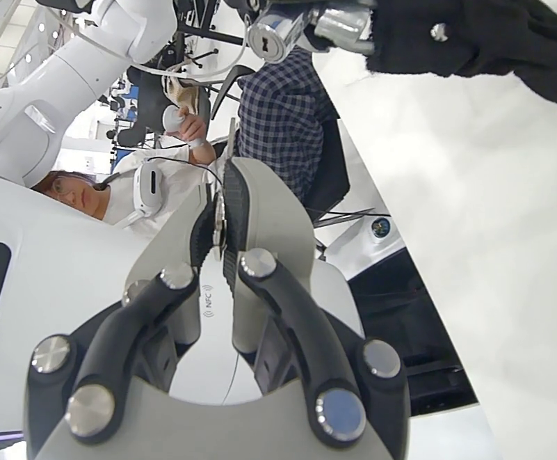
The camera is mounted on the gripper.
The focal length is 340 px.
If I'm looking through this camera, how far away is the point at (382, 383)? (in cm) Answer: Approximately 7.3cm.
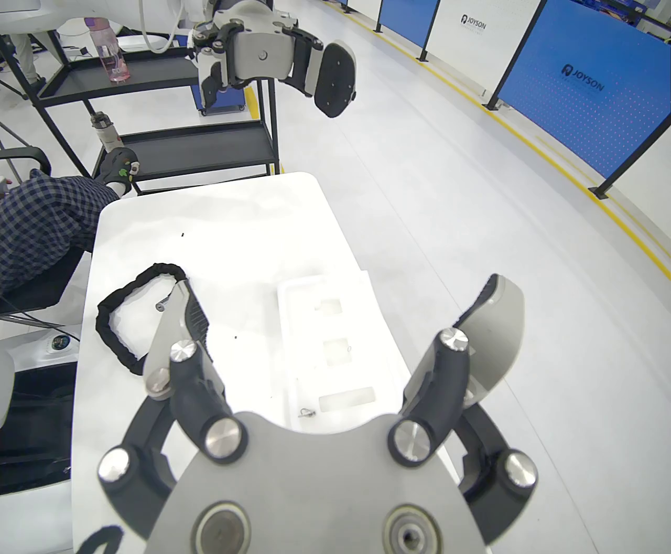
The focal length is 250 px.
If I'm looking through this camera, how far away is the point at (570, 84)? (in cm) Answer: Approximately 200.7cm.
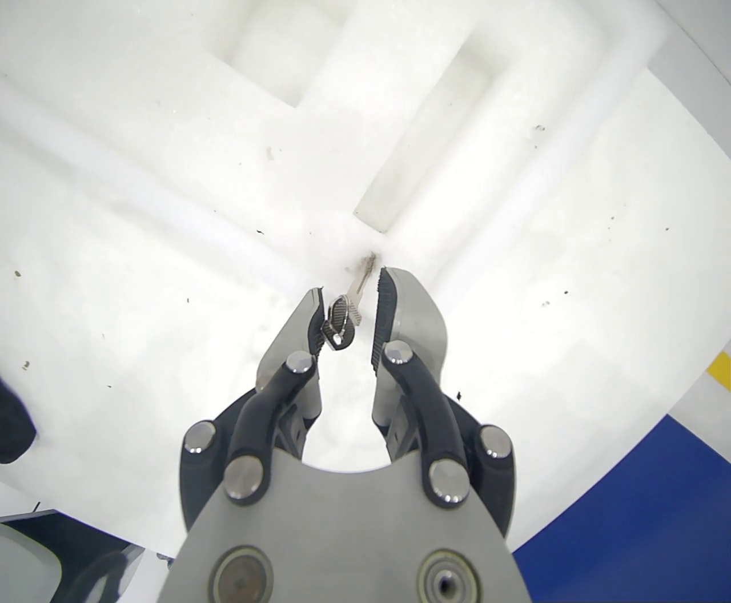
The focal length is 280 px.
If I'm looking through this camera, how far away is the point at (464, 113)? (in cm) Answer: Approximately 12.9cm.
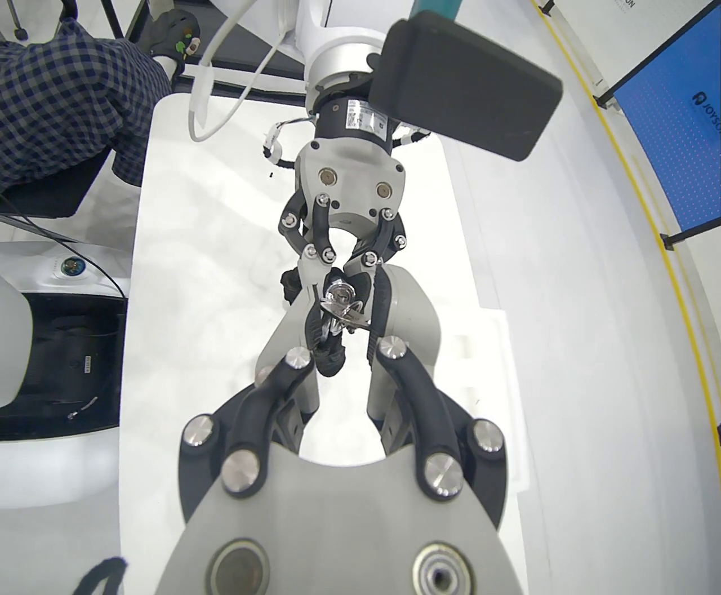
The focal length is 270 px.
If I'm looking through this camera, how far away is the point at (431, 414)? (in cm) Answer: Approximately 6.7cm.
